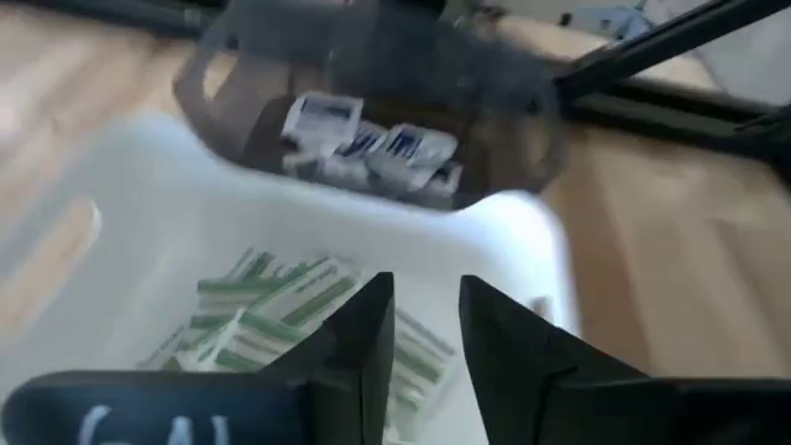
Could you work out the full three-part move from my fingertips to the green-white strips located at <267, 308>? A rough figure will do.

Estimate: 8 cm left, 5 cm down and 8 cm forward.

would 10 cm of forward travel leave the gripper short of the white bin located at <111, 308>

No.

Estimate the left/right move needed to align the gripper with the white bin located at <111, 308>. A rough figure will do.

My estimate is 14 cm left.

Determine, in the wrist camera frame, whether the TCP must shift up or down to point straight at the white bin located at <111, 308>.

Go down.

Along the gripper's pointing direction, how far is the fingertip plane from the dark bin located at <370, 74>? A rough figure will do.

The dark bin located at <370, 74> is 24 cm ahead.

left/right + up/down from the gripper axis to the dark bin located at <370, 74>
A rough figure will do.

The alignment correction needed for the dark bin located at <370, 74> in gripper coordinates is 3 cm left and 6 cm up.

